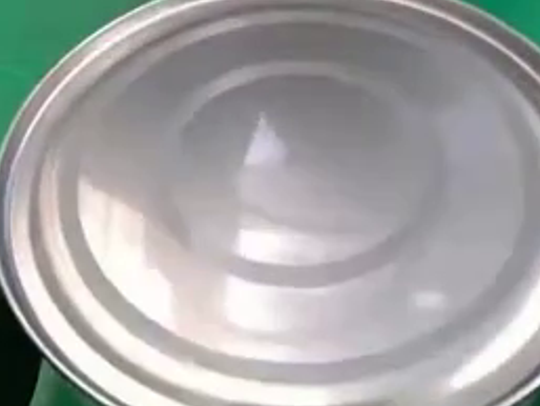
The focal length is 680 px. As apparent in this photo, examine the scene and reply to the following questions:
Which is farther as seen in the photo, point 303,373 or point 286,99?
point 286,99

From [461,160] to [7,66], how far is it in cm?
11.3

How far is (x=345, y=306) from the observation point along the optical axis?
8.0 cm

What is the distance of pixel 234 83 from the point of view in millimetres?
98

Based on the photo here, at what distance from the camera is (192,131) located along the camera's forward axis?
0.09 m

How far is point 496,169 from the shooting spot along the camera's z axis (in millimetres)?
88

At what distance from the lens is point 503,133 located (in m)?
0.09

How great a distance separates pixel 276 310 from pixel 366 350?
0.01 metres

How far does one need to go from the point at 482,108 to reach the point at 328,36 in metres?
0.02

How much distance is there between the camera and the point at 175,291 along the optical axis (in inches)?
3.21

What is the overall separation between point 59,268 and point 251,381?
0.03m

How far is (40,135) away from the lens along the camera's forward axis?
0.09 metres

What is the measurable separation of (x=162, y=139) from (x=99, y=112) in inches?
0.40

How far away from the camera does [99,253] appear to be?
0.08 meters

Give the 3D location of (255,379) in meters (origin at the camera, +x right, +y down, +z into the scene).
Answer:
(-0.002, 0.019, 0.076)

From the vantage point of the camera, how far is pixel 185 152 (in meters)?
0.09

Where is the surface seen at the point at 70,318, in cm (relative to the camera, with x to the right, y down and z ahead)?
(-2.3, 1.3, 7.9)

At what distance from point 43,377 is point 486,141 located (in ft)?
0.25

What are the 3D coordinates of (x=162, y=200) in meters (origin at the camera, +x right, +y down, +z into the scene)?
(-0.014, 0.000, 0.088)
